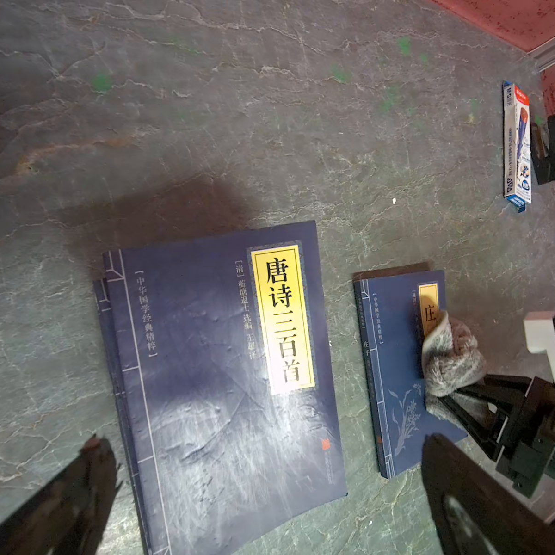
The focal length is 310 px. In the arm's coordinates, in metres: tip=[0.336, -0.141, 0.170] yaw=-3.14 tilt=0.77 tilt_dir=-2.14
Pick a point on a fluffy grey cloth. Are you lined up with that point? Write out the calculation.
Fluffy grey cloth: at (451, 360)
Spot straight below the gripper: (186, 391)
Error right in the image ≈ 0.268 m
Error up in the image ≈ 0.005 m
Image right, in the arm's axes = (cos(yaw), sin(yaw)) = (cos(-3.14), sin(-3.14)) = (-1.000, -0.002)
Image up, in the arm's axes = (-sin(yaw), cos(yaw)) = (0.002, -1.000)
Move = error right · image right + error up · image up = 0.268 · (-1.000, -0.002) + 0.005 · (0.002, -1.000) = (-0.268, -0.006) m
New position = tip + move = (0.336, -0.141) + (-0.268, -0.006) = (0.068, -0.147) m
Length of the move = √((-0.268)² + (-0.006)²) = 0.268 m
Lined up (within 0.02 m)? 0.268 ≥ 0.02, so no
